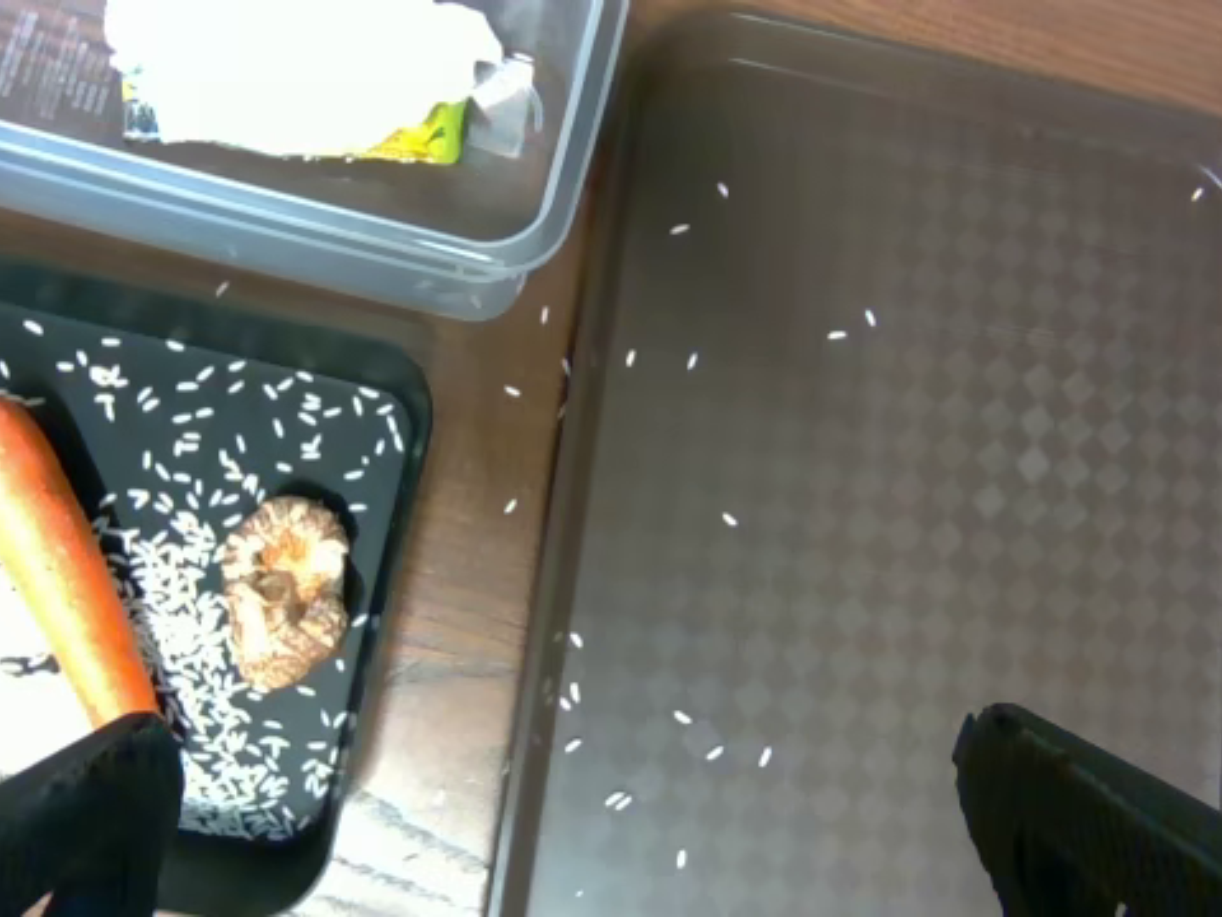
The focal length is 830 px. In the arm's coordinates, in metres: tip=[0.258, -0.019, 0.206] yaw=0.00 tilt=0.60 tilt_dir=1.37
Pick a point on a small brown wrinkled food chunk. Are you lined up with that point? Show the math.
Small brown wrinkled food chunk: pixel (286, 546)
Going straight down, the gripper lands at: (490, 622)
Gap right in the image ≈ -0.071 m
Gap up in the image ≈ 0.027 m
Image right, in the arm's axes = (cos(yaw), sin(yaw)) = (cos(0.00), sin(0.00)) = (1.000, 0.000)
Image up, in the arm's axes = (-sin(yaw), cos(yaw)) = (0.000, 1.000)
Move = gap right × image right + gap up × image up = -0.071 × (1.000, 0.000) + 0.027 × (0.000, 1.000) = (-0.071, 0.027) m
Target = tip + move = (0.258, -0.019) + (-0.071, 0.027) = (0.187, 0.008) m
Length of the move = √((-0.071)² + 0.027²) = 0.076 m
Lined up (within 0.02 m)? 0.076 ≥ 0.02, so no
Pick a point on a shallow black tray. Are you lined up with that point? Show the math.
Shallow black tray: pixel (917, 518)
Going straight down, the gripper lands at: (490, 622)
Gap right in the image ≈ 0.167 m
Gap up in the image ≈ 0.040 m
Image right, in the arm's axes = (cos(yaw), sin(yaw)) = (cos(0.00), sin(0.00)) = (1.000, 0.000)
Image up, in the arm's axes = (-sin(yaw), cos(yaw)) = (0.000, 1.000)
Move = gap right × image right + gap up × image up = 0.167 × (1.000, 0.000) + 0.040 × (0.000, 1.000) = (0.167, 0.040) m
Target = tip + move = (0.258, -0.019) + (0.167, 0.040) = (0.425, 0.021) m
Length of the move = √(0.167² + 0.040²) = 0.172 m
Lined up (within 0.02 m)? 0.172 ≥ 0.02, so no
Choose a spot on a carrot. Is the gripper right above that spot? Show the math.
Carrot: pixel (1, 462)
Going straight down, the gripper lands at: (490, 622)
Gap right in the image ≈ -0.160 m
Gap up in the image ≈ 0.052 m
Image right, in the arm's axes = (cos(yaw), sin(yaw)) = (cos(0.00), sin(0.00)) = (1.000, 0.000)
Image up, in the arm's axes = (-sin(yaw), cos(yaw)) = (0.000, 1.000)
Move = gap right × image right + gap up × image up = -0.160 × (1.000, 0.000) + 0.052 × (0.000, 1.000) = (-0.160, 0.052) m
Target = tip + move = (0.258, -0.019) + (-0.160, 0.052) = (0.098, 0.033) m
Length of the move = √((-0.160)² + 0.052²) = 0.168 m
Lined up (within 0.02 m)? 0.168 ≥ 0.02, so no
